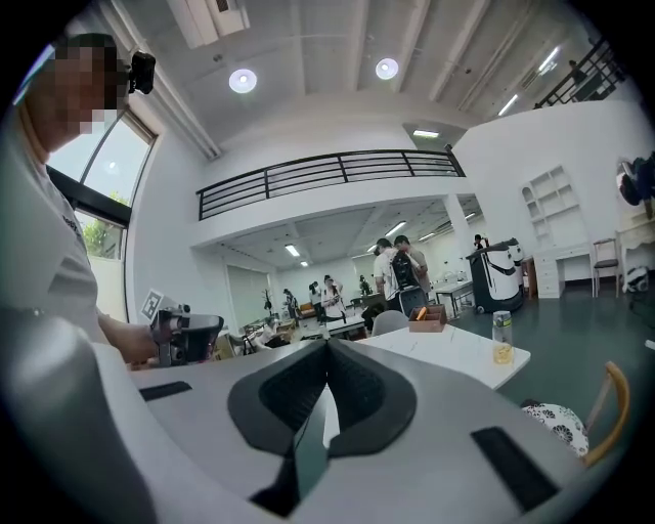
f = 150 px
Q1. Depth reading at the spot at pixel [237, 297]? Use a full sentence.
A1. In this image, the depth of the spot at pixel [237, 297] is roughly 3.93 meters.

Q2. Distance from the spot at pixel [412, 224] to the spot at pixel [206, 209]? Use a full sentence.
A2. The direct distance between the spot at pixel [206, 209] and the spot at pixel [412, 224] works out to 6.19 meters.

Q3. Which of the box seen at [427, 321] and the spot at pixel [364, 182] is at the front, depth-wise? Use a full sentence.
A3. Between the box seen at [427, 321] and the spot at pixel [364, 182], the one more in the foreground is the box seen at [427, 321].

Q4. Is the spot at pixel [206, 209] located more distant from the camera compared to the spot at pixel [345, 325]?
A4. yes

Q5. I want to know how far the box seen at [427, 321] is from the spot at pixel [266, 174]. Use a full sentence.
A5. A string stretched from the box seen at [427, 321] to the spot at pixel [266, 174] would measure 3.40 meters.

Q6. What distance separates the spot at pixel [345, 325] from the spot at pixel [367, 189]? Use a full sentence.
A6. The spot at pixel [345, 325] and the spot at pixel [367, 189] sit about 2.33 meters from each other.

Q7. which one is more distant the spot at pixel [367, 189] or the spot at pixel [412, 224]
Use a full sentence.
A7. Measured from the camera, the farther of the spot at pixel [367, 189] and the spot at pixel [412, 224] is the spot at pixel [412, 224].

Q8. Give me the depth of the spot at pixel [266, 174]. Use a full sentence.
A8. The estimated depth of the spot at pixel [266, 174] from the camera is 2.72 meters.

